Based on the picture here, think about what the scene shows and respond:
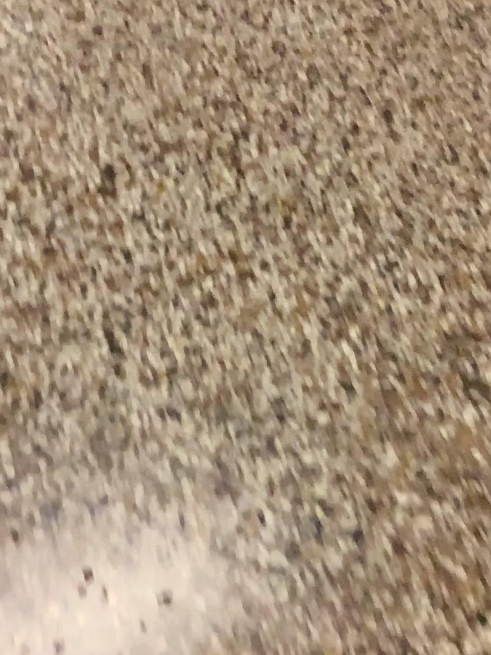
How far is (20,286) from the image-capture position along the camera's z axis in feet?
4.96

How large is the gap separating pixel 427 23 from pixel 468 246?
0.63 metres

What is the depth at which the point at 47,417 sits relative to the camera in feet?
4.51

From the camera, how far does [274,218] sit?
64.9 inches

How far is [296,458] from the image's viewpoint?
1370 millimetres

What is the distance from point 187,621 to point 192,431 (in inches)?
10.9

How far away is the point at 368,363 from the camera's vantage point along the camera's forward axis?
1.48m

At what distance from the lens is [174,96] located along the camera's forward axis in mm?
1824

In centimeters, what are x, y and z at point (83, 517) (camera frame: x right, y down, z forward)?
(-21, 25, 129)

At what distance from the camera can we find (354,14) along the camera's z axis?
6.68ft

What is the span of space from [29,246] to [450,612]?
0.85 metres

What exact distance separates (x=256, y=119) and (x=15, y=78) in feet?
1.52

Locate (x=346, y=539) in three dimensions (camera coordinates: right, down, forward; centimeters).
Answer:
(13, 28, 130)

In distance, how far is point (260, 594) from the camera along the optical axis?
124 cm

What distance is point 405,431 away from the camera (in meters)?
1.41

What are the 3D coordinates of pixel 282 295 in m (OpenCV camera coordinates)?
(0.06, -0.05, 1.55)
